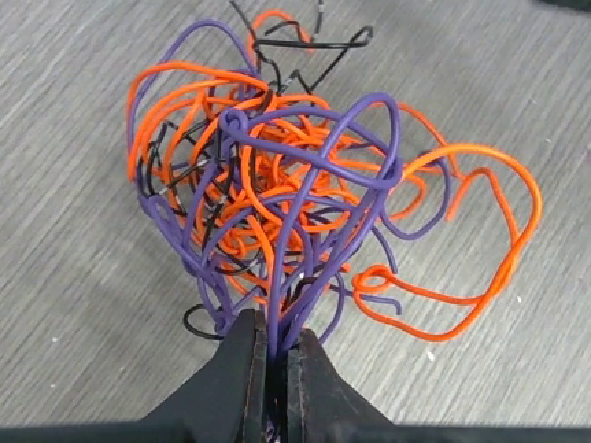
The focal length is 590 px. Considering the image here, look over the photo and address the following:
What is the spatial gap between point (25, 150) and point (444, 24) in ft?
0.62

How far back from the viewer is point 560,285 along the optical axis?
26.4 centimetres

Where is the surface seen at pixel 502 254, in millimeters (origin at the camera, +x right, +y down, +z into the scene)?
(91, 15, 260)

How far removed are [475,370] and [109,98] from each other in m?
0.18

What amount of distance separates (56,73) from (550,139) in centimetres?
21.6

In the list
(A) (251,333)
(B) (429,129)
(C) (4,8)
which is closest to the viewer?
(A) (251,333)

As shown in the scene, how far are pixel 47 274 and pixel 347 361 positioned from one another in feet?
0.39

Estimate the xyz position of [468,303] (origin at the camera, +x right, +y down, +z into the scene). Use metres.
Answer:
(0.072, 0.035, 0.246)

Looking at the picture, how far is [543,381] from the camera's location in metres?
0.25

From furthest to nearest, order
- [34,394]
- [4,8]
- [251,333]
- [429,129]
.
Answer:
[429,129] > [4,8] > [34,394] > [251,333]

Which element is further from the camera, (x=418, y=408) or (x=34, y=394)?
(x=418, y=408)

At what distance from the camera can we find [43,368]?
207 millimetres

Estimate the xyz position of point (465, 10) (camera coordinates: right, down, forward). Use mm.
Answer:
(79, -97, 281)

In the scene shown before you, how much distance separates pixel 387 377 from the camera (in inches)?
9.31

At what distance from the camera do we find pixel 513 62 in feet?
0.93

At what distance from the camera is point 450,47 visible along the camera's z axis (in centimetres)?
27.5

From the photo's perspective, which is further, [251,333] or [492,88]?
[492,88]

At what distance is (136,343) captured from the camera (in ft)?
0.71

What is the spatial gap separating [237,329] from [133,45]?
0.15 meters

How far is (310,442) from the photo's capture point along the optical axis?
74 millimetres

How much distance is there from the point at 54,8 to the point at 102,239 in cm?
9.2

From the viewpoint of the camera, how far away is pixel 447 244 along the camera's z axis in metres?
0.26

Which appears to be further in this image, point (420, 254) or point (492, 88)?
point (492, 88)
